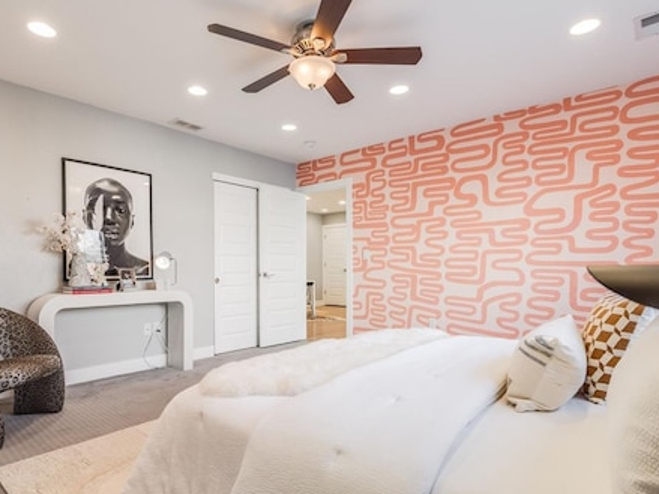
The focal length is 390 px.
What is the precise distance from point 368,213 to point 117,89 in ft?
9.52

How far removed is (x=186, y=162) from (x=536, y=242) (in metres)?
3.54

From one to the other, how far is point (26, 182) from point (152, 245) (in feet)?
3.84

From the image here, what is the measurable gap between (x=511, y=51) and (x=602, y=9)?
511mm

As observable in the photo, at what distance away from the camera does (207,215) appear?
4.27 m

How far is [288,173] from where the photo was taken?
210 inches

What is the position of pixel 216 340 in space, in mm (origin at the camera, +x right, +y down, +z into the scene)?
(-1321, 1079, 4334)

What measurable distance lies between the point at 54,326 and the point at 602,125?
4.80m

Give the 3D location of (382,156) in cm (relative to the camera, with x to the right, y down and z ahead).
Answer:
(58, -104, 462)

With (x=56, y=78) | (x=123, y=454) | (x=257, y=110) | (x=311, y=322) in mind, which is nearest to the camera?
(x=123, y=454)

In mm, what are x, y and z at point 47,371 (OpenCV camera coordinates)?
(-1827, 804, 2309)

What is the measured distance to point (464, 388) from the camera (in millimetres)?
1444

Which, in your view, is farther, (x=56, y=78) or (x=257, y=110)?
(x=257, y=110)

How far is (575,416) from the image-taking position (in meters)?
1.37

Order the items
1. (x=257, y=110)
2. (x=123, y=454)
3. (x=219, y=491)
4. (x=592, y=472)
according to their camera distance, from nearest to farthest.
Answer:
1. (x=592, y=472)
2. (x=219, y=491)
3. (x=123, y=454)
4. (x=257, y=110)

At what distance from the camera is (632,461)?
849 mm

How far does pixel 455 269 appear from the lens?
161 inches

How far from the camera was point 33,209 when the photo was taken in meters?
2.96

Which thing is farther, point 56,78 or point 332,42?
point 56,78

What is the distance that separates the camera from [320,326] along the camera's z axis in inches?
260

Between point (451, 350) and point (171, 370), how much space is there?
2.83m

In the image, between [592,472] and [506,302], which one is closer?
[592,472]

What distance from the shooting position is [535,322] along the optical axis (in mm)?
3664
